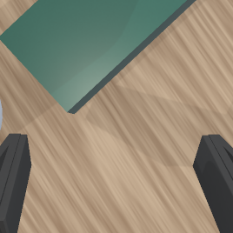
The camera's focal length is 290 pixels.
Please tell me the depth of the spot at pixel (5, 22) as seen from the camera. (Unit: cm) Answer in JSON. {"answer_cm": 14}
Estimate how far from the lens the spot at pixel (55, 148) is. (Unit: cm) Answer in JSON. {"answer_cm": 14}
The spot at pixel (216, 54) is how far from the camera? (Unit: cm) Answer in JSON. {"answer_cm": 14}
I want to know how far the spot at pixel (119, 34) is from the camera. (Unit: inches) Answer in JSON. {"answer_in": 4}
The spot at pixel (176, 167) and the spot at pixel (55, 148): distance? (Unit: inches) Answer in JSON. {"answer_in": 2}
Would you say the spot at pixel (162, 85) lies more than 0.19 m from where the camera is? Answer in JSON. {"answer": false}
